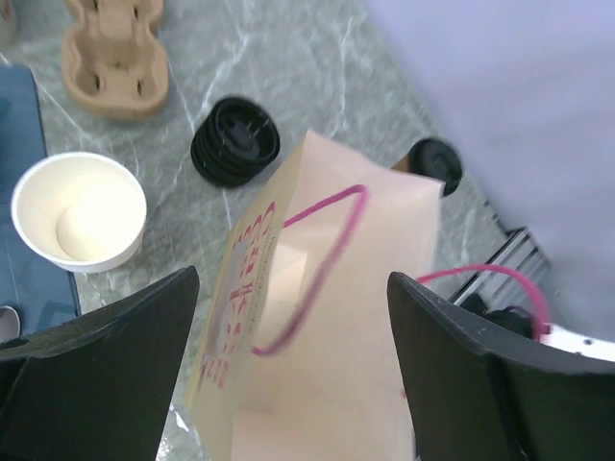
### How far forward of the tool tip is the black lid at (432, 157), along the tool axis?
Projected onto the approach axis, the distance from the fingertips to the black lid at (432, 157) comes to 32.8 centimetres.

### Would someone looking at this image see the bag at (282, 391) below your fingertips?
Yes.

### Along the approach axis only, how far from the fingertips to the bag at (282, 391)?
In the pointing direction, the distance still to close between the jaws and the bag at (282, 391) is 6.2 centimetres.

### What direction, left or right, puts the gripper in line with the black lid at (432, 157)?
With the gripper as reference, the black lid at (432, 157) sits to the right.

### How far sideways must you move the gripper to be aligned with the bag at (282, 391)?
Measured sideways from the fingers, the position of the bag at (282, 391) is 2.4 centimetres left.

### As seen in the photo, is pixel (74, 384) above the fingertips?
No.

